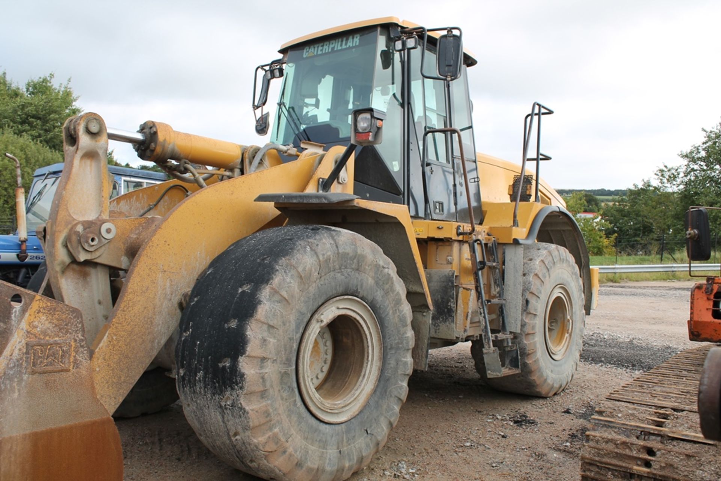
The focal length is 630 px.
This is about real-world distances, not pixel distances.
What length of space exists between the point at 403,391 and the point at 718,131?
40.6m

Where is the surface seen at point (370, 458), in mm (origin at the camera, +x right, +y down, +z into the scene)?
(60, 1268, 3643)

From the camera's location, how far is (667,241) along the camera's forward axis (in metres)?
33.4

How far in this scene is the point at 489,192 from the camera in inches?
255

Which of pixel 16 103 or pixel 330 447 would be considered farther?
pixel 16 103

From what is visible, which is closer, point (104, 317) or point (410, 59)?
point (104, 317)

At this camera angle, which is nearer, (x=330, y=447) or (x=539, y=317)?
(x=330, y=447)

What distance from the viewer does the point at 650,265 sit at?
2248 cm

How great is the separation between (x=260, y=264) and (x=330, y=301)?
0.51 metres

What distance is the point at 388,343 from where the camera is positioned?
151 inches

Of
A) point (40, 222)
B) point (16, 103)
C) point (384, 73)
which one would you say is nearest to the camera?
point (384, 73)

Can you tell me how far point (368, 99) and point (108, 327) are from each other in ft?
8.66

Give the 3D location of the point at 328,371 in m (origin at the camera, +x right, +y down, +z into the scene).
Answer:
(-0.20, 0.80, 3.82)

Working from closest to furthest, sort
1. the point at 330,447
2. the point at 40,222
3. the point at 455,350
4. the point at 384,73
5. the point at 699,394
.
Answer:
the point at 699,394 < the point at 330,447 < the point at 384,73 < the point at 455,350 < the point at 40,222

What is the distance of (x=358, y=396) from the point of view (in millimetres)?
3643

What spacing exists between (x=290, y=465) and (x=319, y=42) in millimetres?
3509

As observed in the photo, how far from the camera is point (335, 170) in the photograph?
4152 millimetres

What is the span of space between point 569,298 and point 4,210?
19.9 meters

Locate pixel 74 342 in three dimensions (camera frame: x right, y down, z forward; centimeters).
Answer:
(-127, 45, 279)

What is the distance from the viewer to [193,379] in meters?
3.04

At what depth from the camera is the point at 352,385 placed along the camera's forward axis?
3.69m

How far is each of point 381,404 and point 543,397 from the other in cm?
273

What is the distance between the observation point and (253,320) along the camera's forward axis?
3.02 m
